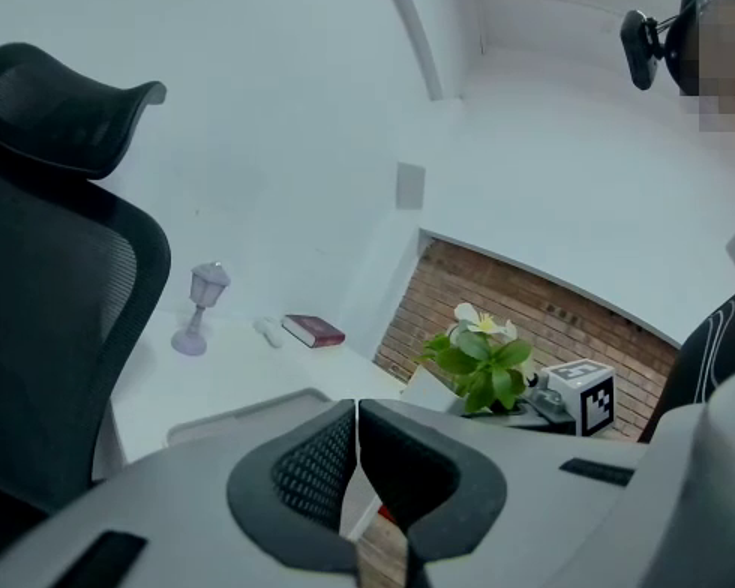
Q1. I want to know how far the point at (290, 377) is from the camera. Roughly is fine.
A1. 51 cm

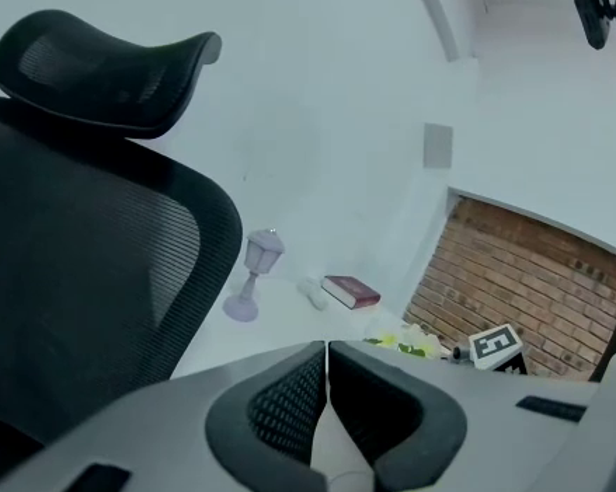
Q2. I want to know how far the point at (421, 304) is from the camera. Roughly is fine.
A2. 106 cm

